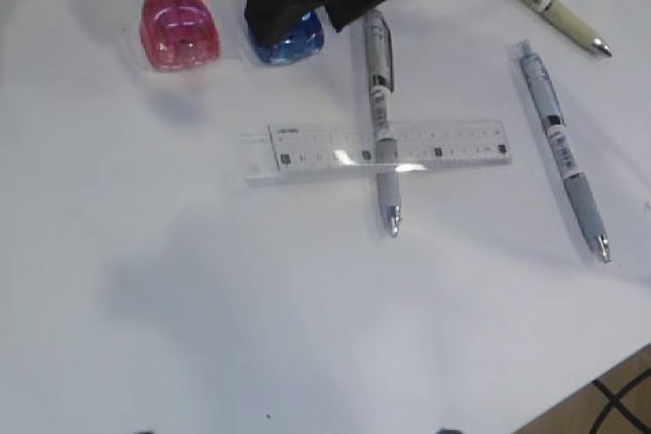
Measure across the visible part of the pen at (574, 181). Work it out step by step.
Real span ≈ 14.8 cm
Opposite edges: (525, 42), (603, 260)
Span in the image = √((603 − 525)² + (260 − 42)²) = 232 px
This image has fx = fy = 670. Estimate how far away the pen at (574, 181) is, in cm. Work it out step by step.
Depth = focal length × real span / span in the image = 670 × 14.8 / 232 = 42.7 cm
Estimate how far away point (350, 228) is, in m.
0.362
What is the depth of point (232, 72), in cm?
36.6
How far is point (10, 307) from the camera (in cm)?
30.0
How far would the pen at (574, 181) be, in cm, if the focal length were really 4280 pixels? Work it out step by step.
Depth = focal length × real span / span in the image = 4280 × 14.8 / 232 = 273.0 cm
